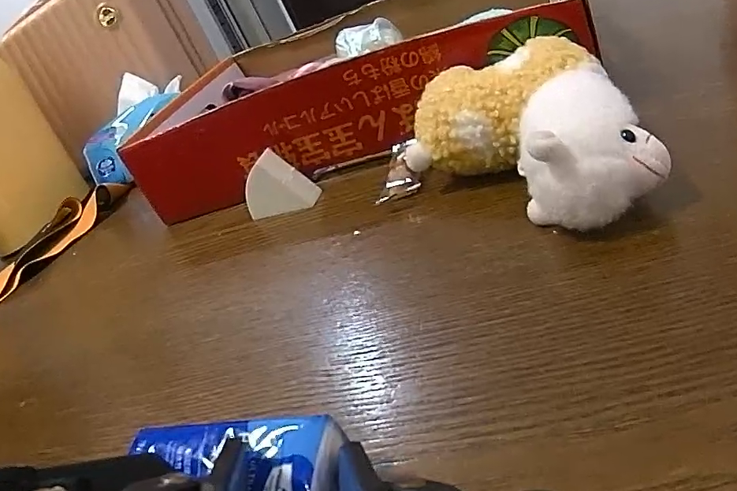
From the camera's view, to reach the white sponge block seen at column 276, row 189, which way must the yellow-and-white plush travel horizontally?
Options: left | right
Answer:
left
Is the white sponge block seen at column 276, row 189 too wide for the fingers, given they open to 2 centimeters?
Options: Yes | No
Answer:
Yes
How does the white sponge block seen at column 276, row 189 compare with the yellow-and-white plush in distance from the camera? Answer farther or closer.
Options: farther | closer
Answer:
farther
